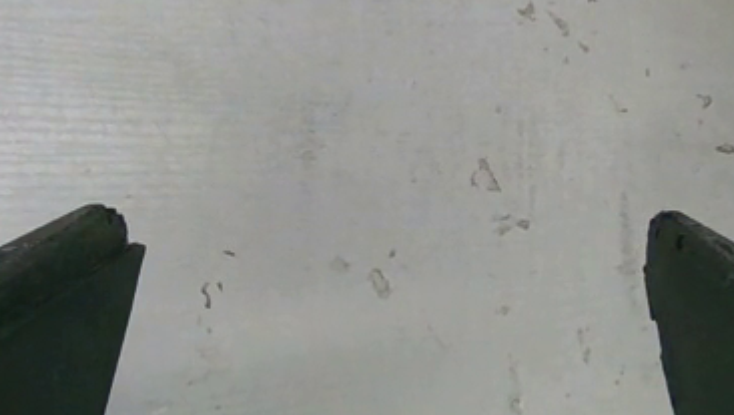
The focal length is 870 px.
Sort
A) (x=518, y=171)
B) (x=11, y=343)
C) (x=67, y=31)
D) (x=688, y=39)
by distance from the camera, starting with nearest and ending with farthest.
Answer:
(x=11, y=343) → (x=67, y=31) → (x=518, y=171) → (x=688, y=39)

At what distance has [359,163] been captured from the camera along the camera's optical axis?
32.5 cm

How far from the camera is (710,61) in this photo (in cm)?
38.1

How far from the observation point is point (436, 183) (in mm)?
335

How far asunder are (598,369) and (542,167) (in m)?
0.08

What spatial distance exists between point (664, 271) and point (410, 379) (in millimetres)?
200

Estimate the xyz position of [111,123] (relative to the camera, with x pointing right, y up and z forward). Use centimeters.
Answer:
(-8.6, 2.9, 29.8)

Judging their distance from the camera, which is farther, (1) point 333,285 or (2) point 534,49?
(2) point 534,49

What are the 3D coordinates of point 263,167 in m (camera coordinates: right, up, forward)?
(-0.036, 0.015, 0.314)

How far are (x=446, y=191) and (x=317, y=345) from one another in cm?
7.6

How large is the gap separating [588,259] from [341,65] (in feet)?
0.42

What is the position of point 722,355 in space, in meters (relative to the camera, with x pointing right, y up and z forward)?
(0.046, -0.019, 0.110)

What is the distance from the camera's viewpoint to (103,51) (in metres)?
0.30

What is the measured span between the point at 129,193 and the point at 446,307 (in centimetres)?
12.3

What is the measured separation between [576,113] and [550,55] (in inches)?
1.05

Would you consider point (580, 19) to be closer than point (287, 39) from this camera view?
No

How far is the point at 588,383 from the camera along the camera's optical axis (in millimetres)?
350

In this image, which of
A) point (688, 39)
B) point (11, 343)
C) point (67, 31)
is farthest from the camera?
point (688, 39)

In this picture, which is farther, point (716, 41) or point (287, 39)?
point (716, 41)

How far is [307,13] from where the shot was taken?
1.057 ft

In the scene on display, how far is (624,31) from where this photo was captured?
36.8cm

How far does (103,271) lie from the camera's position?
0.14 m

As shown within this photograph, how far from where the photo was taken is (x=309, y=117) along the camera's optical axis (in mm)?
320
